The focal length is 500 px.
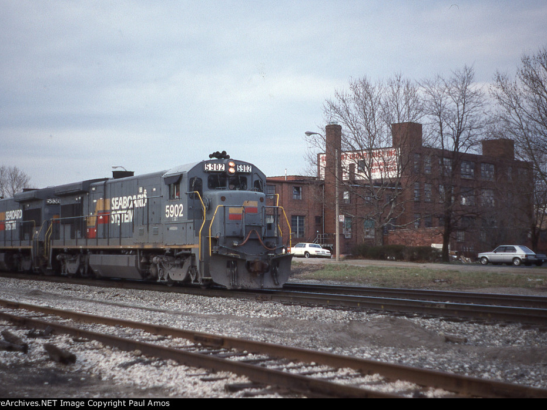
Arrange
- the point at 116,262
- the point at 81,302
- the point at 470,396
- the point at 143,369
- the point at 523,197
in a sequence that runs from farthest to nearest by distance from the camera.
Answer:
the point at 523,197 → the point at 116,262 → the point at 81,302 → the point at 143,369 → the point at 470,396

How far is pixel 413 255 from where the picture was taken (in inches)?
1241

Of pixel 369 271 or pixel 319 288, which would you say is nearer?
pixel 319 288

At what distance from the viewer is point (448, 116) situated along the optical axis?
3252 cm

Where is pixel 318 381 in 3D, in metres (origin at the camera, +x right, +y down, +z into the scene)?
(0.43, 1.67, 4.76)

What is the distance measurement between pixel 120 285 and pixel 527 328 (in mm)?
12109

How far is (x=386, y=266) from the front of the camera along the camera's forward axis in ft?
79.6

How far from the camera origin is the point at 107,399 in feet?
15.5

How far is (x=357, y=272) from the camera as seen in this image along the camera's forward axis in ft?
72.2

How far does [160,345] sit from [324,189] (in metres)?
30.0

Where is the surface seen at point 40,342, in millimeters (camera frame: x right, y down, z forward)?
(-3578, 2104, 7671)

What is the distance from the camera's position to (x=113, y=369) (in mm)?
5996

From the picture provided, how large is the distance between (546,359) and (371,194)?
27153 millimetres

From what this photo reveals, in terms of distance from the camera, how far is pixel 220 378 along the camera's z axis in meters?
5.37

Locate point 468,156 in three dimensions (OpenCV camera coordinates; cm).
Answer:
(1814, -451, 4701)

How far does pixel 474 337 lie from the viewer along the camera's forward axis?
25.9ft

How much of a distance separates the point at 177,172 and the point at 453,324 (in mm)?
8260

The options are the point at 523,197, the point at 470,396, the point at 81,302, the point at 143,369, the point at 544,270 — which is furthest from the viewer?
the point at 523,197

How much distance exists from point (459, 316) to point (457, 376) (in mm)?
5231

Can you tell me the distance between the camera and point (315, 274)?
2184 centimetres

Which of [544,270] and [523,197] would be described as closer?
[544,270]

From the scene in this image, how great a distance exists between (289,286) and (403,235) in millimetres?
30706
